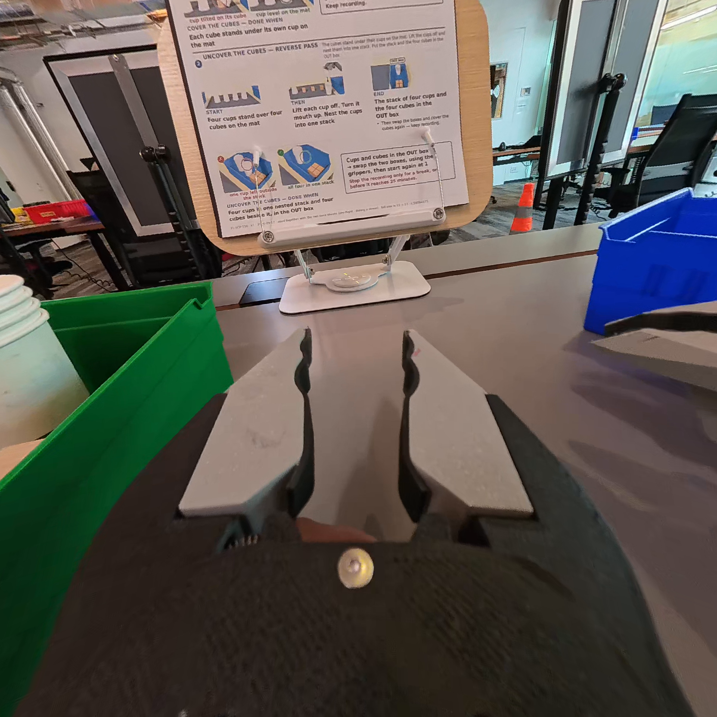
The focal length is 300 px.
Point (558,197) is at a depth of 252.6 cm.
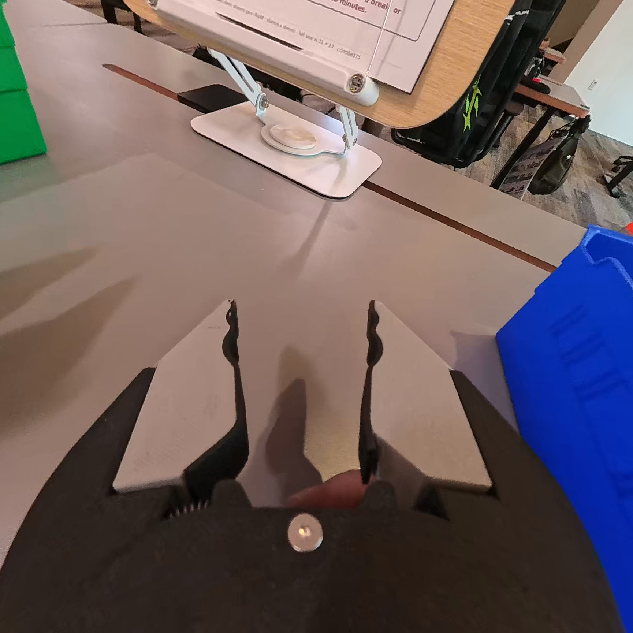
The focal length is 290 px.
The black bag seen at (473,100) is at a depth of 141.4 cm.
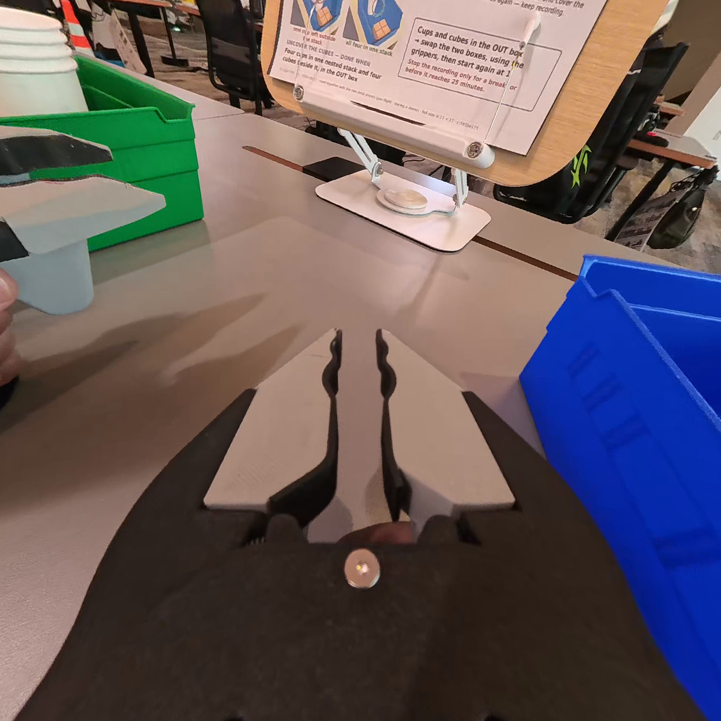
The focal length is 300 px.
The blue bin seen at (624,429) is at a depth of 14.1 cm.
